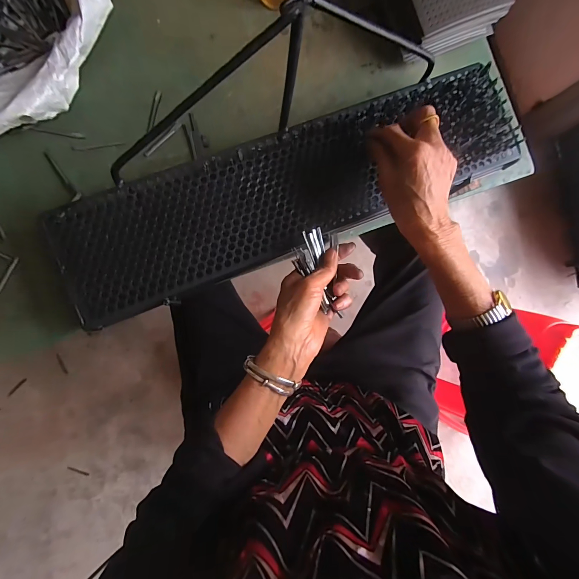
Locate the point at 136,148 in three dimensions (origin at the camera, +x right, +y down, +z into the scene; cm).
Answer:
(-15.7, -14.5, 30.8)

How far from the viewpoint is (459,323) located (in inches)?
13.49

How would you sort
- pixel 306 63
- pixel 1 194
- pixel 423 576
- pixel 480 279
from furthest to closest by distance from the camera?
1. pixel 306 63
2. pixel 1 194
3. pixel 480 279
4. pixel 423 576

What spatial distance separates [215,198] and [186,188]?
0.036 meters

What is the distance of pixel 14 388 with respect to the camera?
90.5 centimetres

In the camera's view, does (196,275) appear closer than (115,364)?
Yes

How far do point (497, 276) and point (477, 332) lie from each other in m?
1.025

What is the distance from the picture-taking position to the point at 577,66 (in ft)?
3.121

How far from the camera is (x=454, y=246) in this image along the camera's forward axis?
1.054 feet

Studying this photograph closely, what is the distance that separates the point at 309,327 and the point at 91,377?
0.916m

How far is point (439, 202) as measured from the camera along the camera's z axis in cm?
31.3

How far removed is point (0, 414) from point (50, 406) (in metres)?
0.135

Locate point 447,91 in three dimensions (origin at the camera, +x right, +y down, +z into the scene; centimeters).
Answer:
(20.2, -25.3, 38.4)

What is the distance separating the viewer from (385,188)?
0.330m

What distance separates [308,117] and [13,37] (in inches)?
15.85

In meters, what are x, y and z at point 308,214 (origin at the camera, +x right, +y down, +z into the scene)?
(0.024, -0.093, 0.373)

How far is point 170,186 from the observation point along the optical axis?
0.360 m

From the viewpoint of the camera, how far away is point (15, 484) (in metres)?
0.902

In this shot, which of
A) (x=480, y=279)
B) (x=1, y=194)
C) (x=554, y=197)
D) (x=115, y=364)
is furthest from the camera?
(x=554, y=197)

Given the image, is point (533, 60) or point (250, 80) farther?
point (533, 60)

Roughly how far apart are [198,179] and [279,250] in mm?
130

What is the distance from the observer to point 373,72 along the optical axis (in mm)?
466

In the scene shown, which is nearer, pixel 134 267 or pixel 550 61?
pixel 134 267
